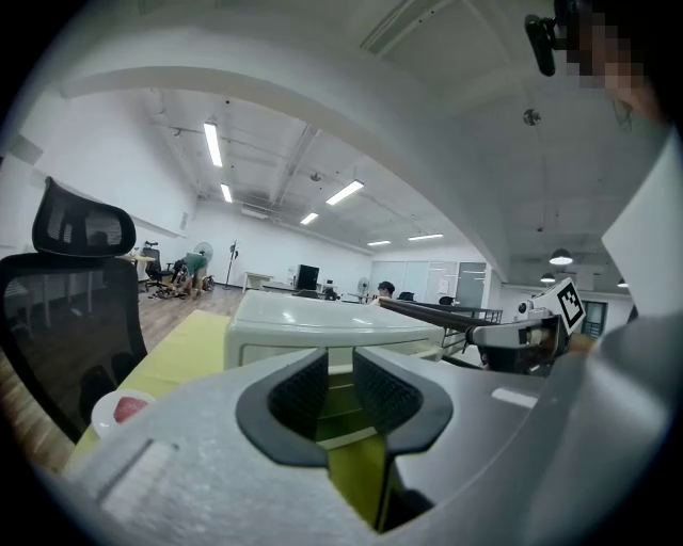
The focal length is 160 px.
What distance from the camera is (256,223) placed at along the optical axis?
17.283 ft

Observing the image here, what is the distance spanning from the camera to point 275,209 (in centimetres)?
544.3

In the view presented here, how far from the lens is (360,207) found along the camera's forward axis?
4658mm

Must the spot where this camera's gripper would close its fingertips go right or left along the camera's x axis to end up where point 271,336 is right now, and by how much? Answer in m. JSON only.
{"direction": "left", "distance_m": 0.087}

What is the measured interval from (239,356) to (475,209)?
8.998 feet

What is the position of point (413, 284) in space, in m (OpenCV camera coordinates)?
(2.486, 0.503, 5.204)

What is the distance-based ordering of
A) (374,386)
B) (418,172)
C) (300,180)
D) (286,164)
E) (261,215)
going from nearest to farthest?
(374,386)
(418,172)
(286,164)
(300,180)
(261,215)

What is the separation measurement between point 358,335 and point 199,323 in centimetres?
81.5

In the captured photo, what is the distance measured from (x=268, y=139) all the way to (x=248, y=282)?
427.0 cm

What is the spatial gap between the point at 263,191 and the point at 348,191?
3142 mm

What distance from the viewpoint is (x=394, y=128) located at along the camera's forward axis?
3.201 feet

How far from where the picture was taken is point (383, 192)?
382.1cm

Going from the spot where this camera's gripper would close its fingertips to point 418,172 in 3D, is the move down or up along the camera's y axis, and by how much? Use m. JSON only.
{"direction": "up", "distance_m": 0.980}

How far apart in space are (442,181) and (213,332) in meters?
2.20

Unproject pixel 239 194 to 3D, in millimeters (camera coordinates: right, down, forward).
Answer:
(-3397, -2525, 4600)

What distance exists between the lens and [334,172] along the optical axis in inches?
136.02

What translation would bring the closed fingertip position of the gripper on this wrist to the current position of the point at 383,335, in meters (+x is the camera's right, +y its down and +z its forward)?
(0.061, 0.053, 0.135)

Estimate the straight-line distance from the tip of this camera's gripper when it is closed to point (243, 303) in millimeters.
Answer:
216

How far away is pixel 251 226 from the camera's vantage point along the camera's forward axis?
5.17 m

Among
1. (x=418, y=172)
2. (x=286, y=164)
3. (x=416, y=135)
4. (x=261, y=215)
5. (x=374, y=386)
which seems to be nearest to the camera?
(x=374, y=386)

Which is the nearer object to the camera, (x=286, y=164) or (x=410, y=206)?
(x=286, y=164)

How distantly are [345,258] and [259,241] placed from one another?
3.17 m

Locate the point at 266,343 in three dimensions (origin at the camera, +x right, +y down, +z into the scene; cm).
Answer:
(-8.5, 8.6, 16.5)

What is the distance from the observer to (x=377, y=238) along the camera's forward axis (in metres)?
5.91

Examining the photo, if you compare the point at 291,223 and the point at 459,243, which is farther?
the point at 291,223

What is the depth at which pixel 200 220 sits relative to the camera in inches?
163.19

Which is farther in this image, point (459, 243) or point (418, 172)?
point (459, 243)
